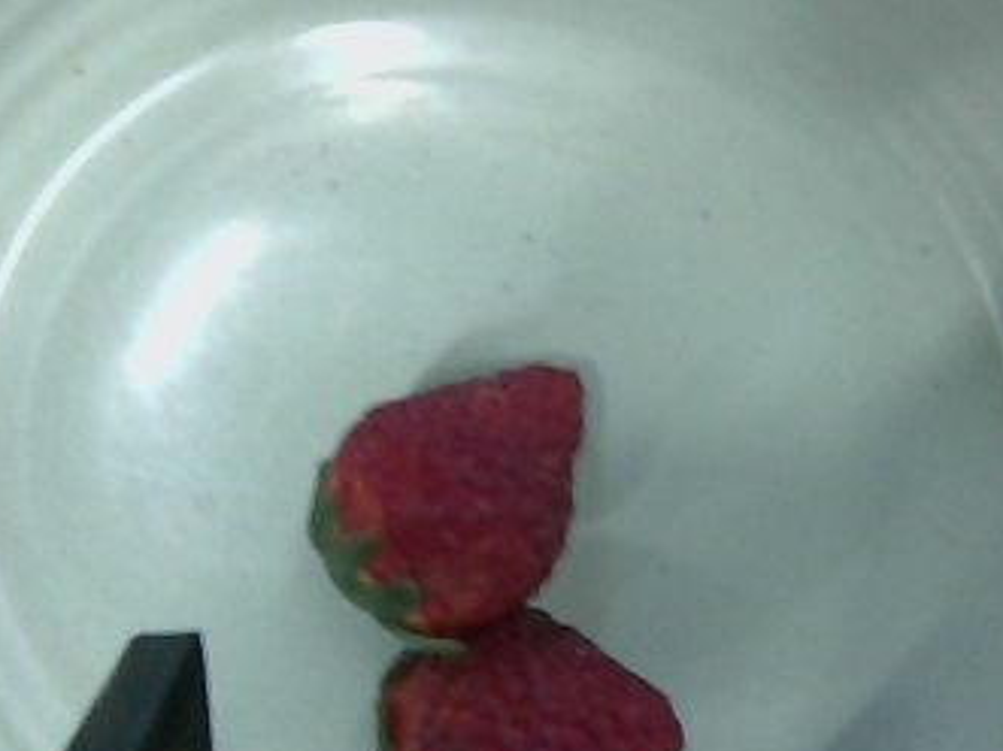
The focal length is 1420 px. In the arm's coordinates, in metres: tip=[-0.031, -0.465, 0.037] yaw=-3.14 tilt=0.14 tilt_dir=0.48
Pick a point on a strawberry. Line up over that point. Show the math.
Strawberry: at (519, 731)
Going straight down, the gripper lands at: (646, 560)
Error right in the picture ≈ -0.014 m
Error up in the picture ≈ -0.013 m
Picture right, in the arm's axes = (cos(yaw), sin(yaw)) = (cos(-3.14), sin(-3.14)) = (-1.000, -0.002)
Picture up, in the arm's axes = (-sin(yaw), cos(yaw)) = (0.002, -1.000)
Move = error right * picture right + error up * picture up = -0.014 * (-1.000, -0.002) + (-0.013) * (0.002, -1.000) = (0.014, 0.013) m
Goal = tip + move = (-0.031, -0.465) + (0.014, 0.013) = (-0.017, -0.452) m
Distance to move = sqrt(0.014^2 + 0.013^2) = 0.019 m
Lined up before moving (within 0.02 m)? 0.019 < 0.02, so yes
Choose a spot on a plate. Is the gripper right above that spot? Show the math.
Plate: at (310, 77)
Going straight down, the gripper lands at: (646, 560)
Error right in the picture ≈ -0.041 m
Error up in the picture ≈ 0.064 m
Picture right, in the arm's axes = (cos(yaw), sin(yaw)) = (cos(-3.14), sin(-3.14)) = (-1.000, -0.002)
Picture up, in the arm's axes = (-sin(yaw), cos(yaw)) = (0.002, -1.000)
Move = error right * picture right + error up * picture up = -0.041 * (-1.000, -0.002) + 0.064 * (0.002, -1.000) = (0.041, -0.064) m
Goal = tip + move = (-0.031, -0.465) + (0.041, -0.064) = (0.010, -0.529) m
Distance to move = sqrt(0.041^2 + (-0.064)^2) = 0.076 m
Lined up (within 0.02 m)? 0.076 >= 0.02, so no
